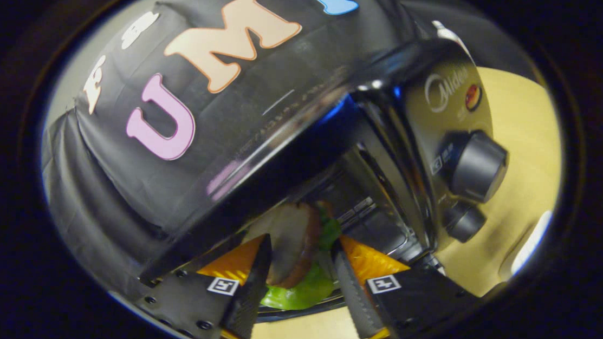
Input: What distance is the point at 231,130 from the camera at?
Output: 0.519 m
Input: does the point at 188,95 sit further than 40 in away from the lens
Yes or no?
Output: no
